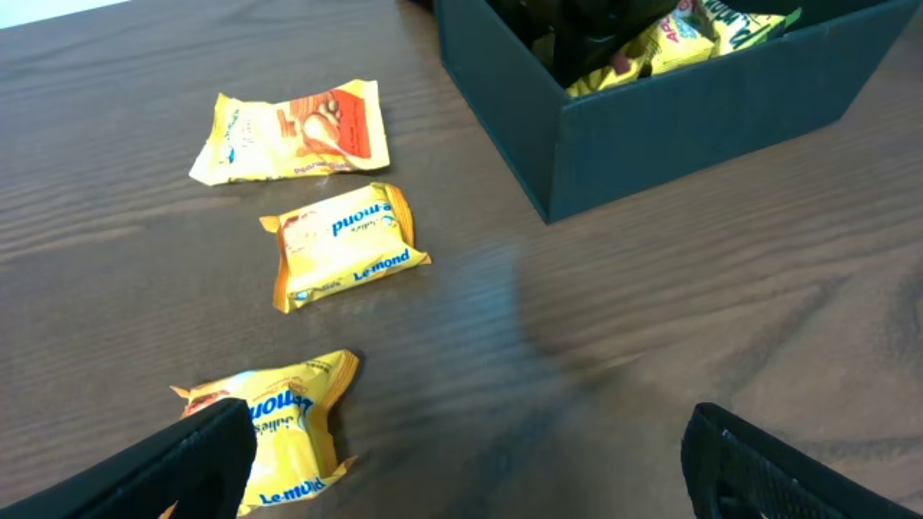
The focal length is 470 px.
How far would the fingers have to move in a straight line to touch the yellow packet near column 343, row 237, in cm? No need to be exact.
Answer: ~16 cm
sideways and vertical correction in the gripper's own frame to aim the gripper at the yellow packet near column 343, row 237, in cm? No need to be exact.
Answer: 6 cm to the left and 2 cm down
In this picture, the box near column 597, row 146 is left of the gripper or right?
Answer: right
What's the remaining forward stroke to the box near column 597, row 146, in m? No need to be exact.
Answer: ~0.16 m
